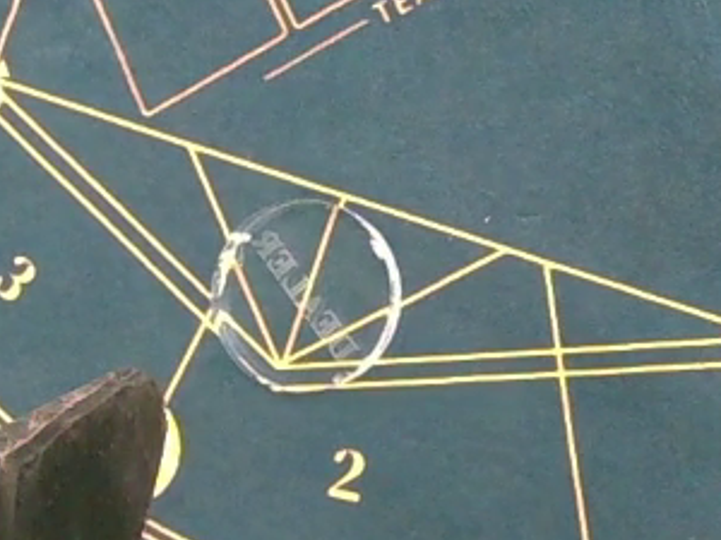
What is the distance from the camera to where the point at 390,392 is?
34.1 centimetres

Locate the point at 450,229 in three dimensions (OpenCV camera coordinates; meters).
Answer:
(0.030, -0.013, 0.337)

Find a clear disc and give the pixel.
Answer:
(304,291)

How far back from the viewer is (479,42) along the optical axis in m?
0.338

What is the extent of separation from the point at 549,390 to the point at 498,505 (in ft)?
0.131

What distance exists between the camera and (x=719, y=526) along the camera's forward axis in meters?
0.302

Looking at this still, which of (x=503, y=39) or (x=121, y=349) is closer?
(x=503, y=39)

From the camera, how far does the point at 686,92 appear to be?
0.312 meters

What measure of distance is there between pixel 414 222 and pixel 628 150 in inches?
2.87

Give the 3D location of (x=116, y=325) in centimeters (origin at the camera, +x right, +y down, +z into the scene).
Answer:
(-8.3, 1.9, 37.7)

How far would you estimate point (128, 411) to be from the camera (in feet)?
0.464

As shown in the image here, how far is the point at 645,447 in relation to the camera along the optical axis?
0.311 meters

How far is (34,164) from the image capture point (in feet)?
1.288

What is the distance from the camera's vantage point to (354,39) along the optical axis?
353mm

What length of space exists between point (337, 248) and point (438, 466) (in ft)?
0.259

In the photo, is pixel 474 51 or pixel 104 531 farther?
pixel 474 51

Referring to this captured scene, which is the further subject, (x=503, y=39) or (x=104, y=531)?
(x=503, y=39)

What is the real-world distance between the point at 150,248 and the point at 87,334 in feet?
0.125
